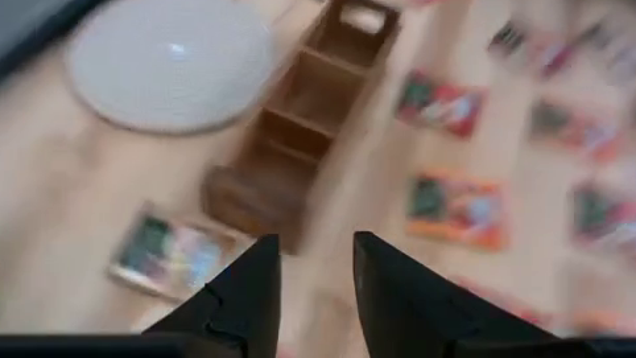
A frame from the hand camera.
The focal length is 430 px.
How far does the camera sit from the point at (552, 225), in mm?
The camera is 366 millimetres from the point at (552, 225).
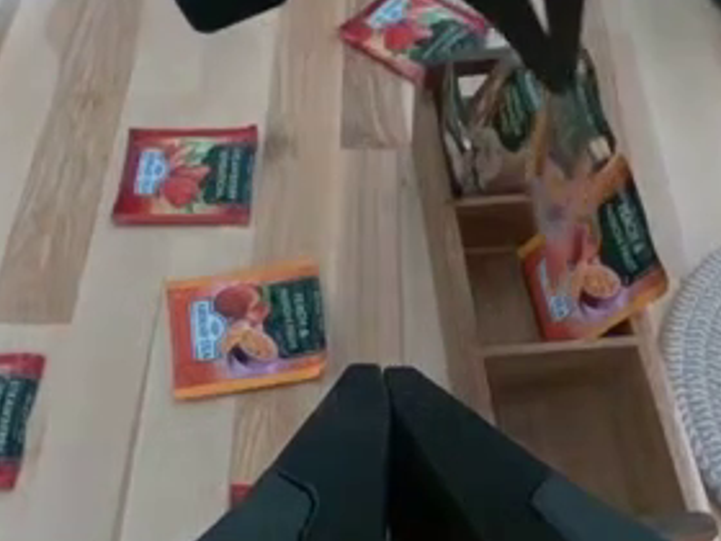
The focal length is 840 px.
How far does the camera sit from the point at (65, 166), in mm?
The camera is 463 millimetres from the point at (65, 166).
